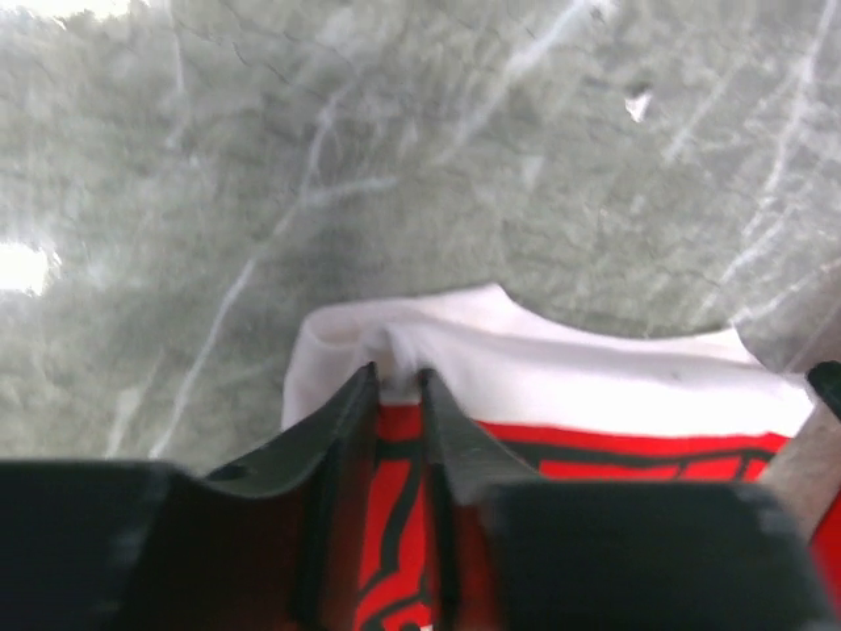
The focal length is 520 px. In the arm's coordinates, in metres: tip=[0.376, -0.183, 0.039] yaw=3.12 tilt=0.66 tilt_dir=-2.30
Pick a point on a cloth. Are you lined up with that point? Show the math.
Cloth: pixel (588, 406)
Where the gripper would land, going straight down: (372, 351)
Error right in the picture ≈ 0.091 m
Error up in the picture ≈ -0.042 m
Picture right, in the arm's axes = (cos(yaw), sin(yaw)) = (cos(3.12), sin(3.12)) = (-1.000, 0.022)
Picture up, in the arm's axes = (-sin(yaw), cos(yaw)) = (-0.022, -1.000)
Move = error right * picture right + error up * picture up = 0.091 * (-1.000, 0.022) + (-0.042) * (-0.022, -1.000) = (-0.090, 0.044) m
Goal = tip + move = (0.376, -0.183) + (-0.090, 0.044) = (0.286, -0.139) m
Length of the move = sqrt((-0.090)^2 + 0.044^2) = 0.100 m
Lined up (within 0.02 m)? 0.100 >= 0.02, so no
